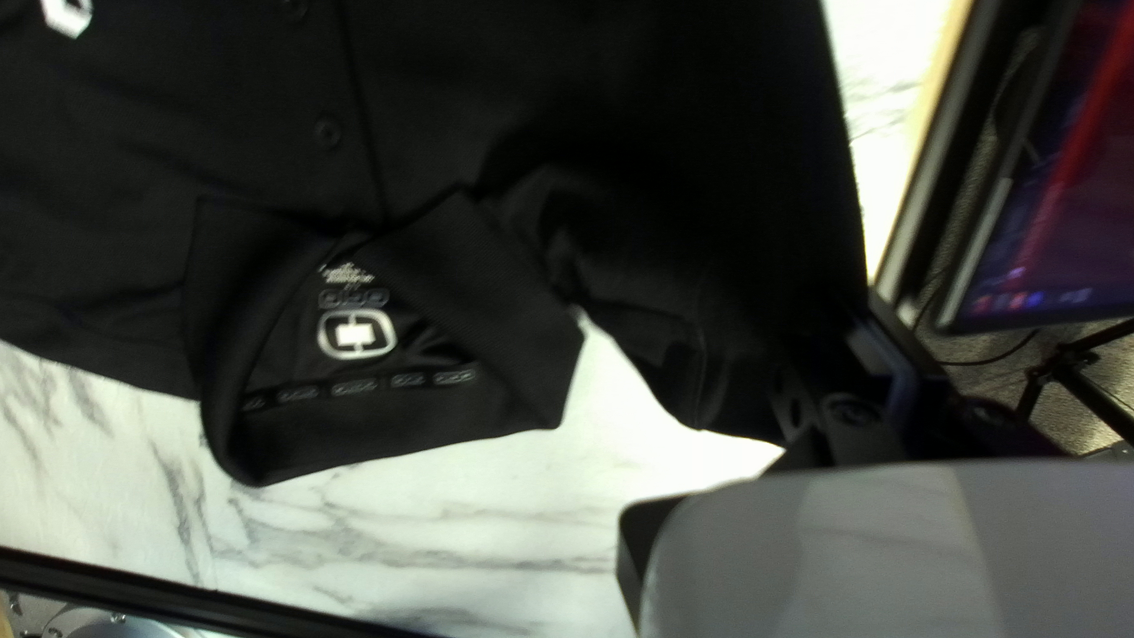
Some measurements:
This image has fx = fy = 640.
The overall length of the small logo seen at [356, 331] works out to four centimetres.
